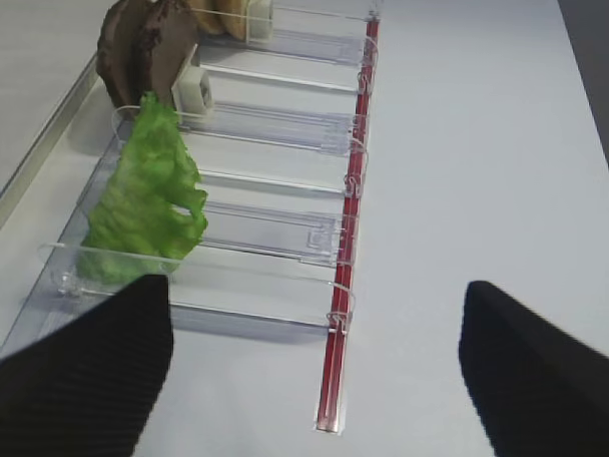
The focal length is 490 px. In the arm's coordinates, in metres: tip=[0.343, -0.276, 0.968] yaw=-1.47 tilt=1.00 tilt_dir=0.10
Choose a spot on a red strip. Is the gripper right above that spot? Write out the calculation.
Red strip: pixel (328, 416)
Spot straight below the gripper: (316, 437)
Gap right in the picture ≈ 0.006 m
Gap up in the picture ≈ 0.009 m
Picture right, in the arm's axes = (cos(yaw), sin(yaw)) = (cos(-1.47), sin(-1.47)) = (0.101, -0.995)
Picture up, in the arm's axes = (-sin(yaw), cos(yaw)) = (0.995, 0.101)
Move = gap right × picture right + gap up × picture up = 0.006 × (0.101, -0.995) + 0.009 × (0.995, 0.101) = (0.010, -0.005) m
Target = tip + move = (0.343, -0.276) + (0.010, -0.005) = (0.353, -0.281) m
Distance to move = √(0.010² + (-0.005)²) = 0.011 m
Lined up (within 0.02 m)? 0.011 < 0.02, so yes
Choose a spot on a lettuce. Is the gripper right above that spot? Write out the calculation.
Lettuce: pixel (147, 211)
Spot straight below the gripper: (316, 437)
Gap right in the picture ≈ -0.098 m
Gap up in the picture ≈ 0.106 m
Picture right, in the arm's axes = (cos(yaw), sin(yaw)) = (cos(-1.47), sin(-1.47)) = (0.101, -0.995)
Picture up, in the arm's axes = (-sin(yaw), cos(yaw)) = (0.995, 0.101)
Move = gap right × picture right + gap up × picture up = -0.098 × (0.101, -0.995) + 0.106 × (0.995, 0.101) = (0.096, 0.108) m
Target = tip + move = (0.343, -0.276) + (0.096, 0.108) = (0.439, -0.168) m
Distance to move = √(0.096² + 0.108²) = 0.144 m
Lined up (within 0.02 m)? 0.144 ≥ 0.02, so no
